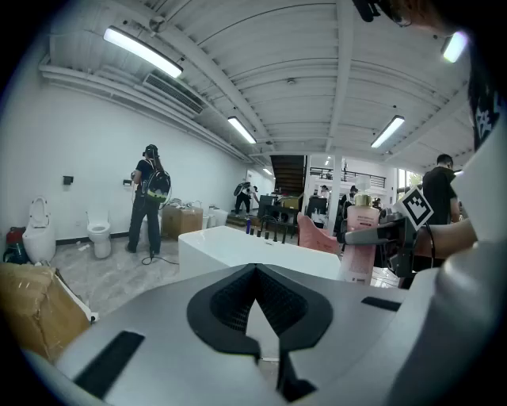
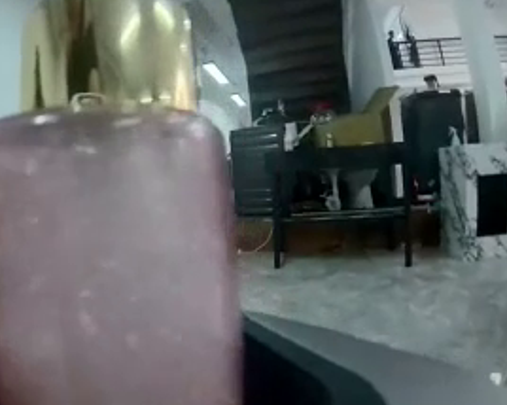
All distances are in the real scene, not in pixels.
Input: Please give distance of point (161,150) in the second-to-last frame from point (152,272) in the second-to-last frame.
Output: About 2.5 metres.
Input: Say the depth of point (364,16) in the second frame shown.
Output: About 2.7 metres.
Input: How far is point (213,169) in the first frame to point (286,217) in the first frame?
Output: About 3.0 metres.
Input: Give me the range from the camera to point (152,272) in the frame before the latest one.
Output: About 1.1 metres.
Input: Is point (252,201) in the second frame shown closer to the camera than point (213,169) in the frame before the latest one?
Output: Yes.
